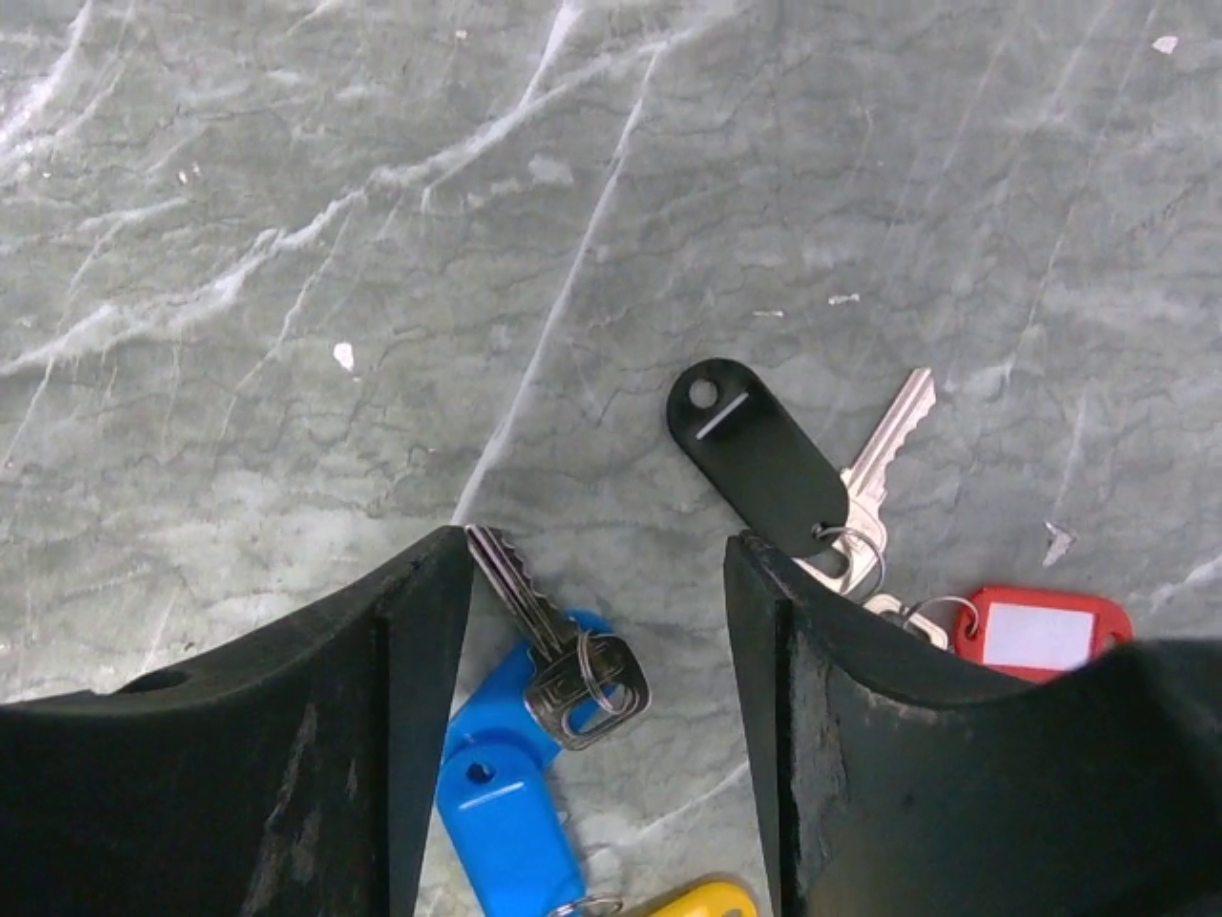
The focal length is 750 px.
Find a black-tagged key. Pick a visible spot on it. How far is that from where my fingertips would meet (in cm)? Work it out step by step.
Where the fingertips would meet: at (609, 538), depth: about 14.9 cm
Black-tagged key: at (728, 421), depth: about 15.7 cm
Forward = object depth - fingertip depth = 15.7 - 14.9 = 0.8 cm
Right of the fingertips: about 2.5 cm
Down from the fingertips: about -2.3 cm
Total distance = sqrt(forward^2 + right^2 + down^2) = sqrt(0.8^2 + 2.5^2 + (-2.3)^2) = 3.5 cm
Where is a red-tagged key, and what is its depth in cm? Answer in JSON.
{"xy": [1037, 635], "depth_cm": 17.3}
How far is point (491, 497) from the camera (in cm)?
15.4
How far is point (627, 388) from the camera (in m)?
0.156
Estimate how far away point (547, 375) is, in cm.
15.3
